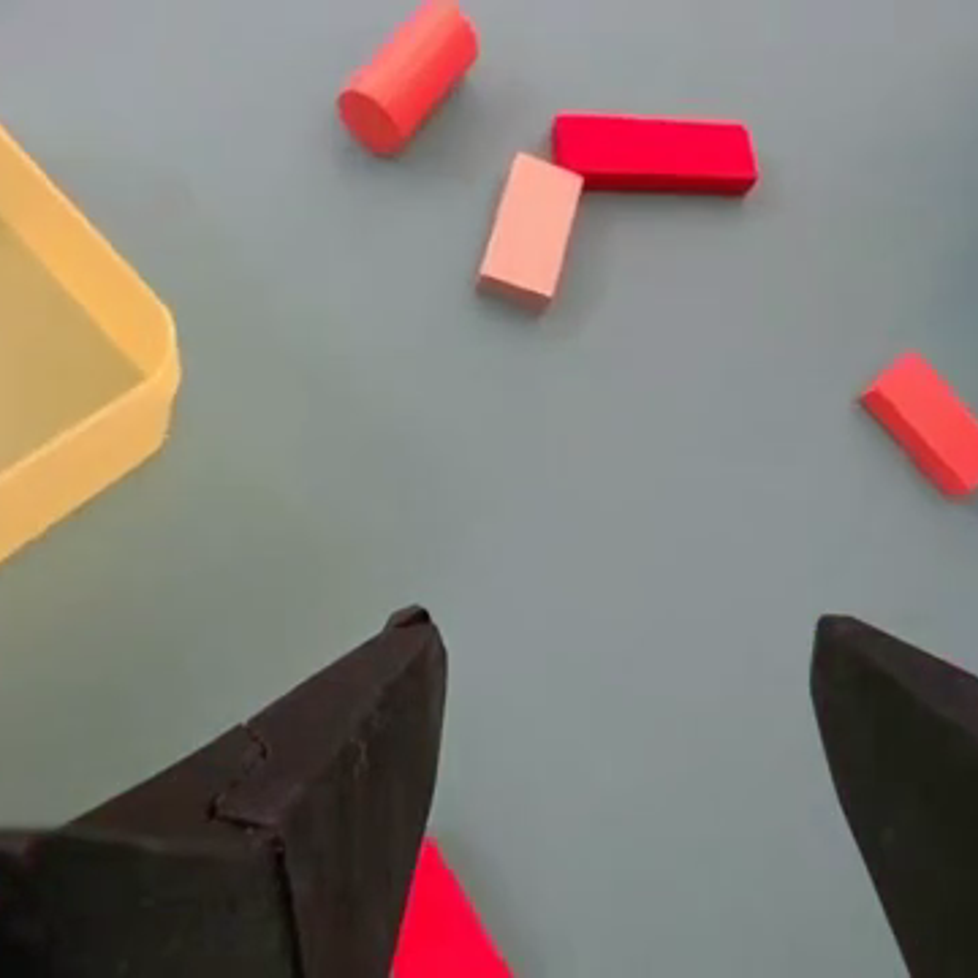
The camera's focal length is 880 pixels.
> If the red bar at (653, 156) and the orange cylinder at (403, 77) were both pushed leftward across the camera's view, which of the orange cylinder at (403, 77) or the red bar at (653, 156) would be in the lead?
the orange cylinder
> As the wrist camera sees it, which direction, right or left, brings the gripper toward contact with the orange cylinder at (403, 77)?
left
> Counting items across the picture from one side, which side, right or left, should you count from for the orange bar at (927, 425) to be counted after the salmon bar at (531, 224)?
left
> Suppose two grippers wait at opposite side edges of the image. Which one, right or left, has the longer reach to the orange bar at (927, 425)?
left
> To centre the red bar at (653, 156) in the frame, would a left or right pan of the camera help?
right
